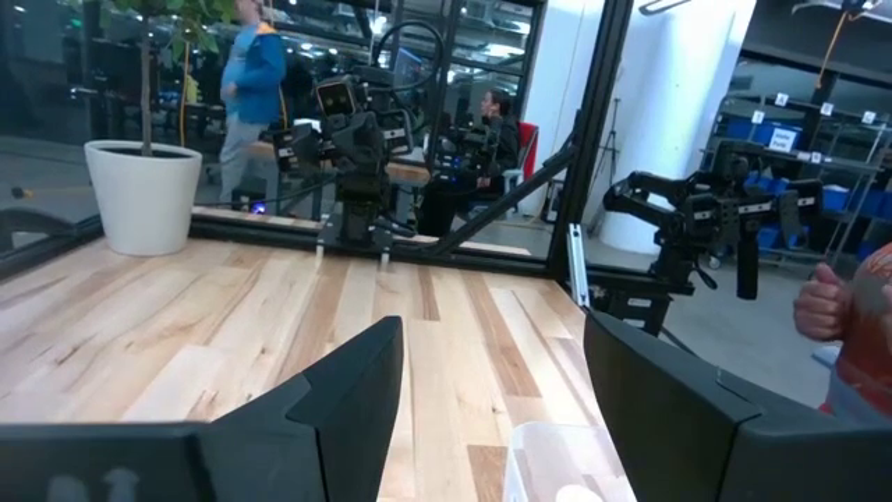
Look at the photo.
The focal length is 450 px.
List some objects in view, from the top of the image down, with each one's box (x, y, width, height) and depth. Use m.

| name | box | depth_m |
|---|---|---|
| green potted plant | [85, 0, 149, 255] | 0.580 |
| metal shelving rack | [707, 93, 185, 175] | 3.983 |
| blue storage bin | [726, 119, 75, 29] | 3.999 |
| white plant pot | [85, 141, 117, 116] | 0.587 |
| blue storage bin | [757, 226, 22, 24] | 0.780 |
| clear plastic container | [503, 423, 133, 79] | 0.283 |

